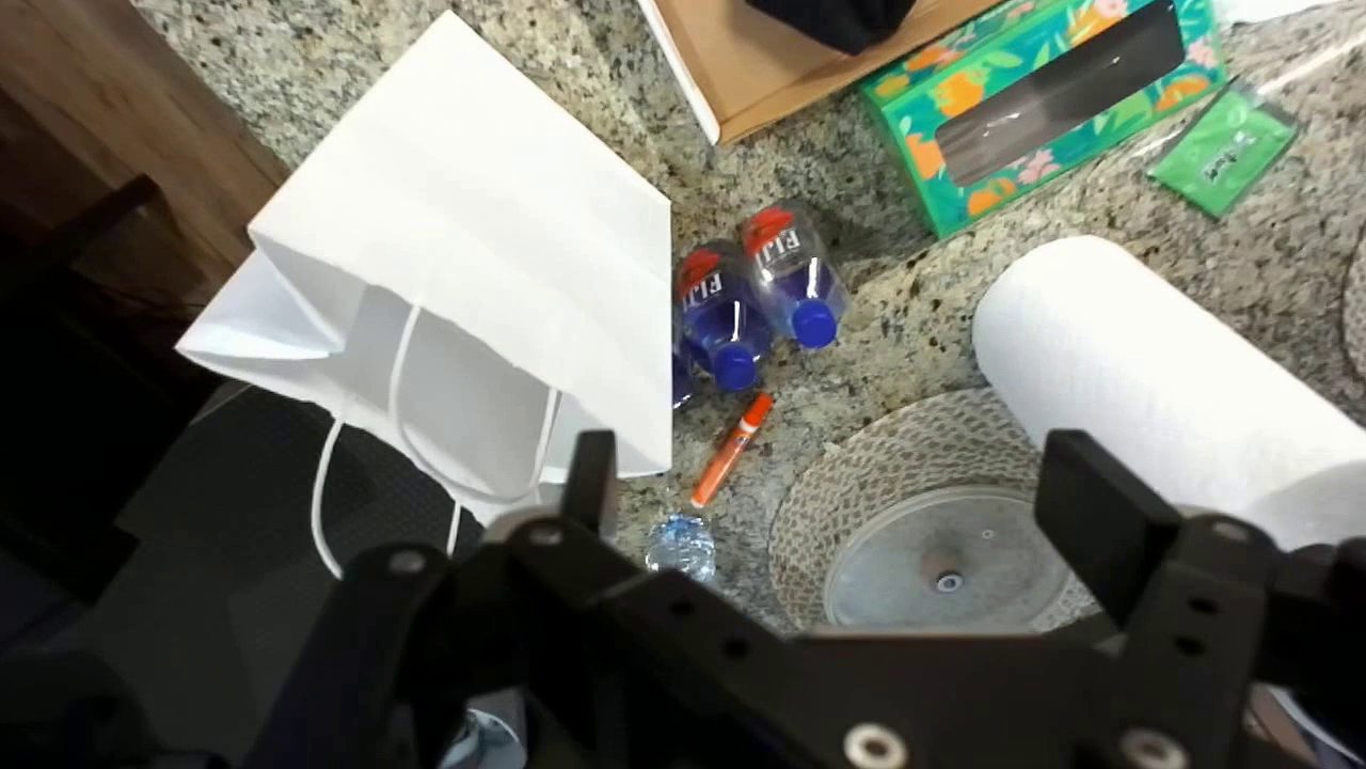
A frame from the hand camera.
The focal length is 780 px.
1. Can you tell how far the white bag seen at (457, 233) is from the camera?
I'd estimate 0.412m.
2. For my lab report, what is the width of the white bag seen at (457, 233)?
0.223m
